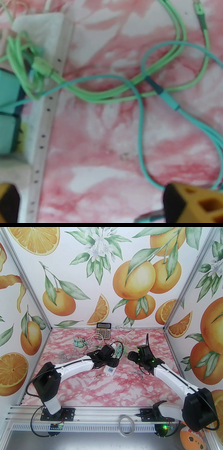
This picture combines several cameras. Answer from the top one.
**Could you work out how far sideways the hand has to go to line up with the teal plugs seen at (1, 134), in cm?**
9 cm left

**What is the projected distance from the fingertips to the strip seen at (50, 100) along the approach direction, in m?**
approximately 0.14 m

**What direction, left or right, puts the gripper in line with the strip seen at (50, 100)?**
left

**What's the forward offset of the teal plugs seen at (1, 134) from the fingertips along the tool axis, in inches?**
approximately 4 in

